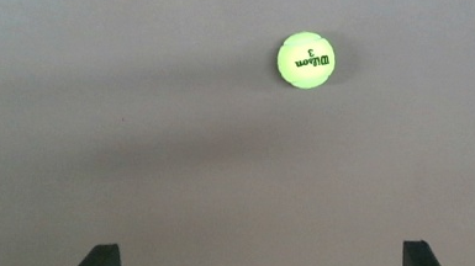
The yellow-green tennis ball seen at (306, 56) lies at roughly 55.1 centimeters from the camera.
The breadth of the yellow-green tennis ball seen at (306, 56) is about 6.7 centimeters.
